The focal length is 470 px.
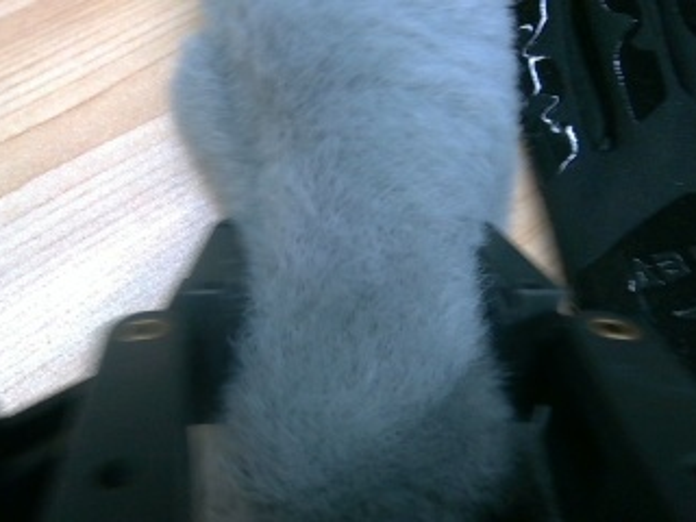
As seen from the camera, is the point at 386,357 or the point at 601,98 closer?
the point at 386,357

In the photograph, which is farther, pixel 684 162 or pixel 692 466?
pixel 684 162

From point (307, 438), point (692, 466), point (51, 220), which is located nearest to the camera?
point (692, 466)

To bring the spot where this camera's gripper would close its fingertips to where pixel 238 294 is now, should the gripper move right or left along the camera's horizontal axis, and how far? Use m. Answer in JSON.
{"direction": "left", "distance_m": 0.022}

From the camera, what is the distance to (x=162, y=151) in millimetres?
116

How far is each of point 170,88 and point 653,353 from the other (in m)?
0.12

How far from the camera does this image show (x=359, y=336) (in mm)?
81

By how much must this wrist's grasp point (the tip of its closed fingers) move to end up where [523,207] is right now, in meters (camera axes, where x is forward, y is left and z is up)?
(0.013, -0.042, 0.016)

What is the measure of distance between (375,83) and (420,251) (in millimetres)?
35

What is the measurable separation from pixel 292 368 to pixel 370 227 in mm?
29

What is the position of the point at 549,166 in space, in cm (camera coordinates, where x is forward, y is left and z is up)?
(11.9, -4.9, 2.3)

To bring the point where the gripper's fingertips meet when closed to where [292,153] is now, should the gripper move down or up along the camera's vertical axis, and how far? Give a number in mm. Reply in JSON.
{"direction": "up", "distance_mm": 23}

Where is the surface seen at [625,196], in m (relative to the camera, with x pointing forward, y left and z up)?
(0.116, -0.066, 0.015)

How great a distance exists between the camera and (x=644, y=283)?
0.11 meters

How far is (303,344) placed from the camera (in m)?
0.08

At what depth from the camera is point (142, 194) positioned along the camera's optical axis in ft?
0.37

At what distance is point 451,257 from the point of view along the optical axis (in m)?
0.09

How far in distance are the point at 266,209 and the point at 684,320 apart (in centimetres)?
9.5

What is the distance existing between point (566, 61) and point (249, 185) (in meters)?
0.09

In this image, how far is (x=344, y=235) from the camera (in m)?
0.09

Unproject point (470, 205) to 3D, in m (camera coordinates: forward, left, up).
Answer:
(0.093, -0.024, 0.011)

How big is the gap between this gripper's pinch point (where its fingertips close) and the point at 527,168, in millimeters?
53

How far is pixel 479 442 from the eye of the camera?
7.8 cm

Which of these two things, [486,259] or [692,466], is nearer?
[692,466]

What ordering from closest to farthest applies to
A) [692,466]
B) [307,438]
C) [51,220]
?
[692,466]
[307,438]
[51,220]

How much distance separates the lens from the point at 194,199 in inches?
4.39

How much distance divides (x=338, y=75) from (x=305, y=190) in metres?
0.03
